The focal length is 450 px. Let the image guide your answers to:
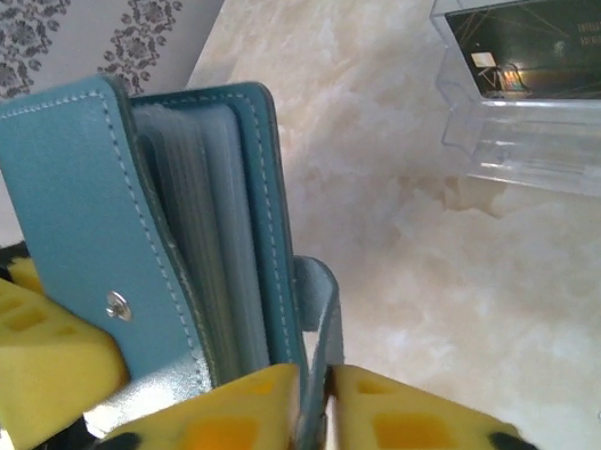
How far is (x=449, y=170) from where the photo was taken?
27.2 centimetres

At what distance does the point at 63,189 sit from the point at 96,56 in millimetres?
625

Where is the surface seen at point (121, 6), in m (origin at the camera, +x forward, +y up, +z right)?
(0.639, 0.313, -0.256)

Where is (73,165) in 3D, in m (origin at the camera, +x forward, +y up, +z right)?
(0.098, 0.013, -0.049)

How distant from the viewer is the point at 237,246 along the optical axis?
3.97 inches

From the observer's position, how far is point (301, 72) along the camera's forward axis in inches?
17.11

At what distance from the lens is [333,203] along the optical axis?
1.117 ft

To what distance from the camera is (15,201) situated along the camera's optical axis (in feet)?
0.41

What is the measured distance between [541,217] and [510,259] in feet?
0.09

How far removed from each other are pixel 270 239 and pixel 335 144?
270mm

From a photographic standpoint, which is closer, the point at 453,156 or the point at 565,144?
the point at 565,144

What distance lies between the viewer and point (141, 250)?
3.75 inches

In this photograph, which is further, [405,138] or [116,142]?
[405,138]

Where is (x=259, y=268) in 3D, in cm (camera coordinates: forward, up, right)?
(10.6, -1.0, -1.0)

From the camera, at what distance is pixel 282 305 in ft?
0.35

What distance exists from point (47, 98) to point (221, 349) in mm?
66

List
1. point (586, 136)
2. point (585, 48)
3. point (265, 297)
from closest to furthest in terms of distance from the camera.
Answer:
point (265, 297), point (585, 48), point (586, 136)

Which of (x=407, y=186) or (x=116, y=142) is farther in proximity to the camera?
(x=407, y=186)

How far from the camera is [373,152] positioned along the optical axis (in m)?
0.33

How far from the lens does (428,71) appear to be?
31.1 cm

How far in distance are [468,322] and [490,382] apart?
0.03 m

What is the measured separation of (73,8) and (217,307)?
66.1 cm

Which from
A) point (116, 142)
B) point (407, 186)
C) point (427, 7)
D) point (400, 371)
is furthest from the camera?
point (427, 7)
